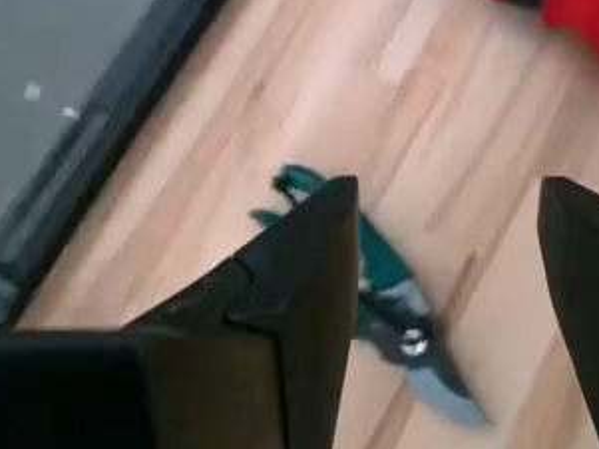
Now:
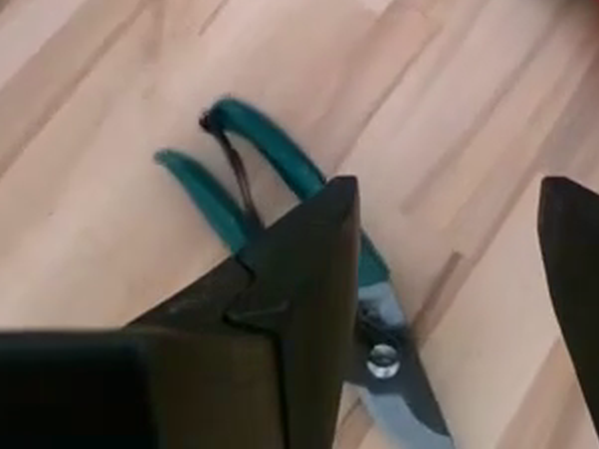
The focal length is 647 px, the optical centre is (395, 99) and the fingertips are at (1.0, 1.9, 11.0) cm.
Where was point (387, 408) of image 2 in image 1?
[422, 380]
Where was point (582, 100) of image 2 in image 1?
[566, 112]
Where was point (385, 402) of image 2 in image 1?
[420, 376]
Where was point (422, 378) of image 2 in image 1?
[449, 357]
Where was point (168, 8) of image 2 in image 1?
[258, 111]
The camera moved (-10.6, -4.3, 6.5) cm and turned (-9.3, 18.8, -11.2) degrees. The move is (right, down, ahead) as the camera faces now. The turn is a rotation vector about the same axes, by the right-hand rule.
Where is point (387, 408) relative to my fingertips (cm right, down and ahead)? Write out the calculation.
In image 1: (422, 380)
Lens distortion: small
Corrected for the turn = (422, 380) rotated by (9.3, -18.8, 11.2) degrees = (164, 253)
Shift in x = 164 − 387 = -223 px
Pixels from centre = 164 − 395 = -231 px
Depth = (focal length × move right − pixels from centre × move ahead) / shift = (647 × (-10.6) − (-231) × 6.5) / (-223) = (-6858.2 − (-1501.5)) / (-223) = -5356.7 / (-223) = 24.0 cm
Right of the camera = (x − centre x) × depth / focal length = (387 − 395) × 24.0 / 647 = -0.3 cm
Down from the camera = (y − centre y) × depth / focal length = (408 − 99) × 24.0 / 647 = 11.5 cm
From the fingertips = (right, down, depth) − fingertips = (-0.3, 11.5, 24.0) − (1.0, 1.9, 11.0) = (-1.3, 9.6, 13.0) cm
Would closing now pinch that exact spot? no
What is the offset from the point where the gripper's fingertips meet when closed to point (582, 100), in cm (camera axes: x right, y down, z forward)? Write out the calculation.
In image 1: (566, 112)
Lens distortion: small
Corrected for the turn = (566, 112) rotated by (9.3, -18.8, 11.2) degrees = (356, 19)
Shift in x = 356 − 582 = -226 px
Pixels from centre = 356 − 395 = -39 px
Depth = (focal length × move right − pixels from centre × move ahead) / shift = (647 × (-10.6) − (-39) × 6.5) / (-226) = (-6858.2 − (-253.5)) / (-226) = -6604.7 / (-226) = 29.2 cm
Right of the camera = (x − centre x) × depth / focal length = (582 − 395) × 29.2 / 647 = 8.4 cm
Down from the camera = (y − centre y) × depth / focal length = (100 − 99) × 29.2 / 647 = 0.0 cm
From the fingertips = (right, down, depth) − fingertips = (8.4, 0.0, 29.2) − (1.0, 1.9, 11.0) = (7.4, -1.9, 18.2) cm
Would closing now pinch that exact spot? no
